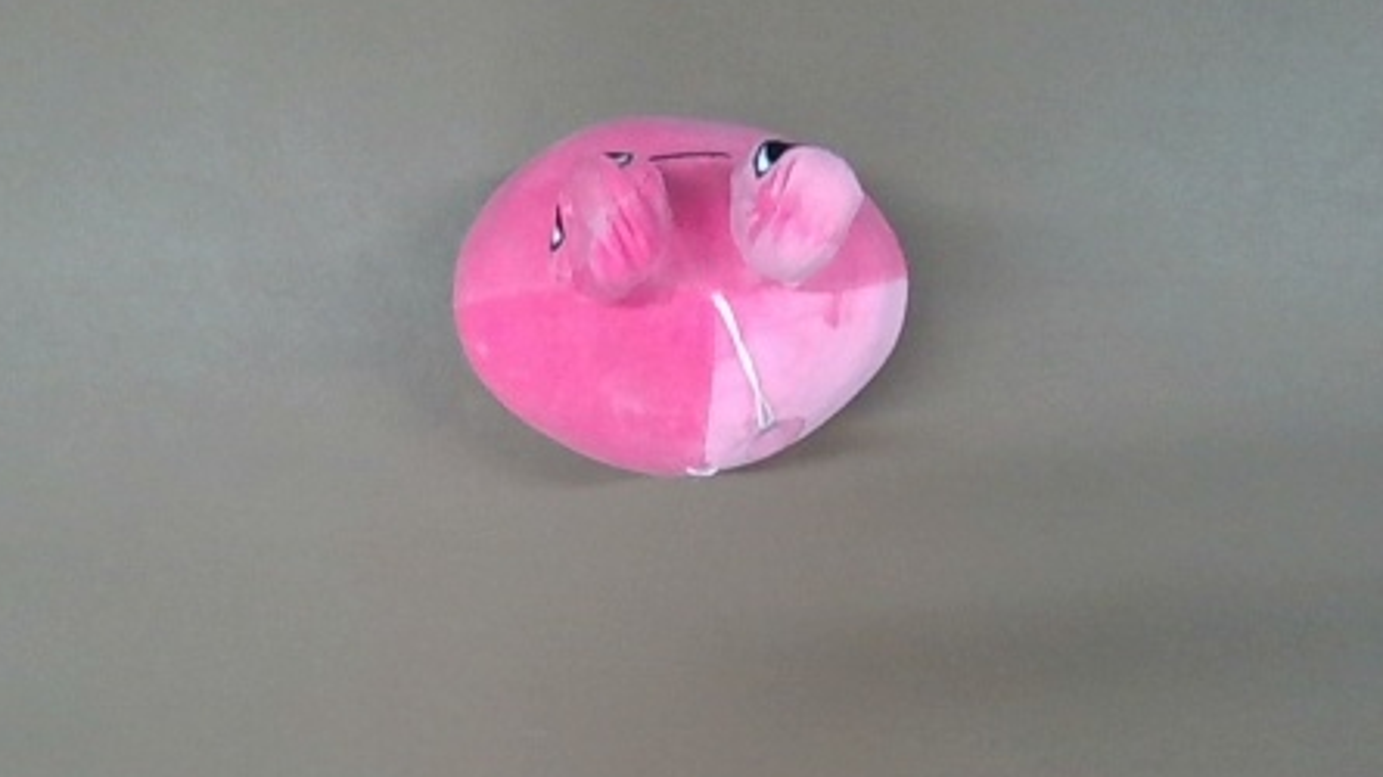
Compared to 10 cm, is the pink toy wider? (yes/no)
yes
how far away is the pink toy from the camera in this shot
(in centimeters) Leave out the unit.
44.7
